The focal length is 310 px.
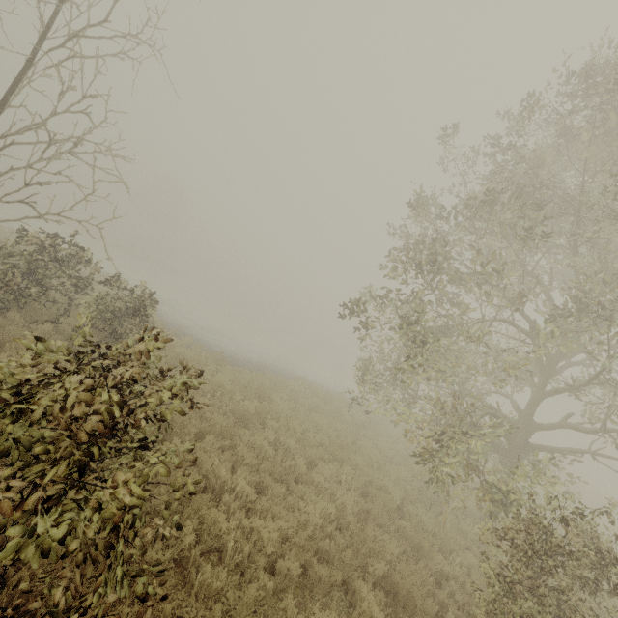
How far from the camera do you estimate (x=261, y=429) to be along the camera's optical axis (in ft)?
30.0

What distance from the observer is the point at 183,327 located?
1823cm

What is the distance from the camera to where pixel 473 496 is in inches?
436

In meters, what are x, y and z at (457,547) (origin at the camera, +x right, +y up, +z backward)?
(3.72, -5.97, -7.75)

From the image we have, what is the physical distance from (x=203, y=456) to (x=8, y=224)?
30.1 meters

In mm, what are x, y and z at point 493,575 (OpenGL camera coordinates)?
(2663, -3844, -4449)

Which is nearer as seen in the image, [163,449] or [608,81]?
[163,449]

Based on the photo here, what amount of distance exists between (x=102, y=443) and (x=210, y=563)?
2.71m

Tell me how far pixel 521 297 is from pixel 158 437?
24.4ft

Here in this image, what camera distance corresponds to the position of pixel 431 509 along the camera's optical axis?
9688mm

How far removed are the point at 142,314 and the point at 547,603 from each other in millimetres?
10096

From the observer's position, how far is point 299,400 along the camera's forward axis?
13.5 metres

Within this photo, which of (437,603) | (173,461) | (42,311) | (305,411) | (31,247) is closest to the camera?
(173,461)

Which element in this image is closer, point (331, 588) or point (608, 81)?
point (331, 588)

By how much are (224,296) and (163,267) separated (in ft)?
40.3

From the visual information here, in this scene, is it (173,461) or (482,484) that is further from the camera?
(482,484)

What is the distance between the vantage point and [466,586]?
582 centimetres

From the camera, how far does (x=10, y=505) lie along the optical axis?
1.98 m

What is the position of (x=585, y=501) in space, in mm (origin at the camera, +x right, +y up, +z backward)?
(21026, -14641, -23484)

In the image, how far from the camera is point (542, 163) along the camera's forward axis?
26.6ft

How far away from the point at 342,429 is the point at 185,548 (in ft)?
28.5

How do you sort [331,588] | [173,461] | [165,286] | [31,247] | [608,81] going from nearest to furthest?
[173,461]
[331,588]
[608,81]
[31,247]
[165,286]
